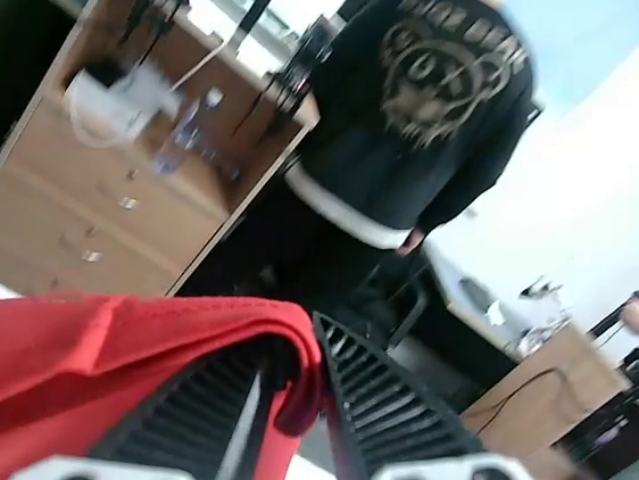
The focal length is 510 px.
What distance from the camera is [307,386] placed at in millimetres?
120

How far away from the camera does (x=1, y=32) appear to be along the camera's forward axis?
1.525m

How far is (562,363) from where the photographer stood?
1.864m

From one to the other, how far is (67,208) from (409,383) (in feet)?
4.945

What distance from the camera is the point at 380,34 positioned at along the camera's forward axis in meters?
1.292

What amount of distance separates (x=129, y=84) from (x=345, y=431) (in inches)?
61.66

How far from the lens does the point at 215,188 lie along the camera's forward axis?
5.140 feet

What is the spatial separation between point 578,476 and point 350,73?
1.670 metres

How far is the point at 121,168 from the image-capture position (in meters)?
1.390

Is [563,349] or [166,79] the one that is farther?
[563,349]

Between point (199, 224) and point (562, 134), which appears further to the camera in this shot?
point (562, 134)

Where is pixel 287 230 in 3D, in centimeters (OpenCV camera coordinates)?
(-9.3, -2.8, 147.4)

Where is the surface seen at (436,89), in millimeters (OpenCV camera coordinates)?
(283, -366, 1260)

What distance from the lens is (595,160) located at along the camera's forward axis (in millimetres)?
2618

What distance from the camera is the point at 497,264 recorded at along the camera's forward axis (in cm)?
284.1

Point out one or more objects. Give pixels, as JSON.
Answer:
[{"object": "red shirt", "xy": [71, 352]}]

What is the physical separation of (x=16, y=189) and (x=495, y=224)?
2234 millimetres

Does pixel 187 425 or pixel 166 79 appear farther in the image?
pixel 166 79
